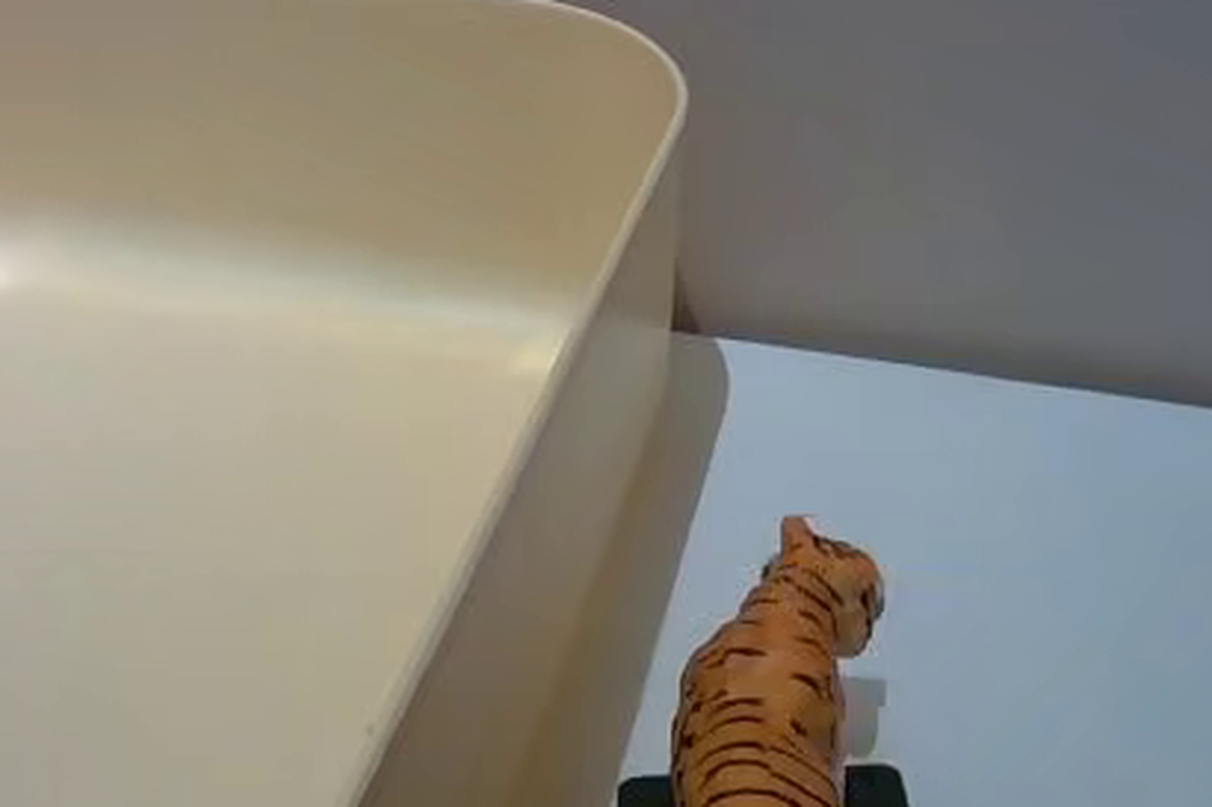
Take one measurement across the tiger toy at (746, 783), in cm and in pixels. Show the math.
Actual span ≈ 2.4 cm
Edges: (672, 779), (840, 788)
Span in pixels = √((840 - 672)² + (788 - 779)²) = 168 px
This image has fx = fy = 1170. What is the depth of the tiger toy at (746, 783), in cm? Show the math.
Depth = focal length · actual span / span in pixels = 1170 · 2.4 / 168 = 16.7 cm
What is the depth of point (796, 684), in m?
0.169
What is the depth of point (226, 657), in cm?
23.4
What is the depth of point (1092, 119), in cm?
25.1
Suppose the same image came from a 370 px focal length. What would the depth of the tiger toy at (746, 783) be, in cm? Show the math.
Depth = focal length · actual span / span in pixels = 370 · 2.4 / 168 = 5.3 cm
